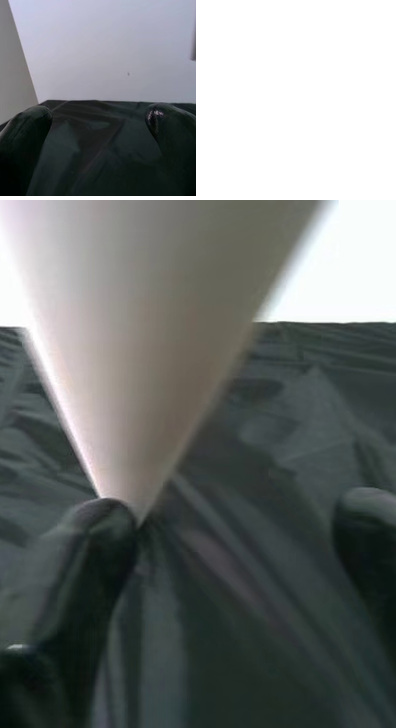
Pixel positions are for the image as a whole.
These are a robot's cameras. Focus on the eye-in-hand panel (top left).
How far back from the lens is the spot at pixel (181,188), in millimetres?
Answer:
71 millimetres
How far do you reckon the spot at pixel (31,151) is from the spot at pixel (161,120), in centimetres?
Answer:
6.4 centimetres
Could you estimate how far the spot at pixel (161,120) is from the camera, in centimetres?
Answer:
8.7 centimetres
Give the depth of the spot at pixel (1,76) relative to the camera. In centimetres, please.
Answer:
82.9 centimetres
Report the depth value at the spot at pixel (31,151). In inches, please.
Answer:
2.7 inches
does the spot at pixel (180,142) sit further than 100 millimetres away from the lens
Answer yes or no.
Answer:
no
